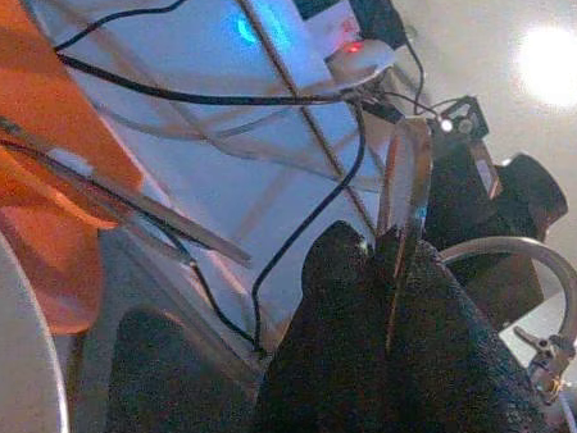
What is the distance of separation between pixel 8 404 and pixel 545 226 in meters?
0.798

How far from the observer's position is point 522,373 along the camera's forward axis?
0.065 m

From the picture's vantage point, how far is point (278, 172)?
0.508 m

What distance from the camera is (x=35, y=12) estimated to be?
393 millimetres

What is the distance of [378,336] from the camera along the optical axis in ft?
0.223

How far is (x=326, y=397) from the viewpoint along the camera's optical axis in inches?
2.38

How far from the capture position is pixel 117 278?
0.380 meters

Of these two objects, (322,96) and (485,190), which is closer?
(322,96)

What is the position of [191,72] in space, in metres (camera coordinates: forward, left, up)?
(0.443, 0.082, 0.122)

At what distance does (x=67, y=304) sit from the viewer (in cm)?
27.6

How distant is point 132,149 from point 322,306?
0.440 m

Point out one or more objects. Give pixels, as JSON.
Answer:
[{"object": "thin brown chopstick", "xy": [407, 178]}]

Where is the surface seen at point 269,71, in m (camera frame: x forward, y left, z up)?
(0.458, 0.017, 0.128)

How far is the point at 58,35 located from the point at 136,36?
0.056 meters

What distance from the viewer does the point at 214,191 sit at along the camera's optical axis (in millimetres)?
508

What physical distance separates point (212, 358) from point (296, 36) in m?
0.298

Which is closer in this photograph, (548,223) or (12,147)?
(12,147)

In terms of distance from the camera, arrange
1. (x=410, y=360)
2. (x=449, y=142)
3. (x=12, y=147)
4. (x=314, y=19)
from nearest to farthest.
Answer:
1. (x=410, y=360)
2. (x=12, y=147)
3. (x=314, y=19)
4. (x=449, y=142)
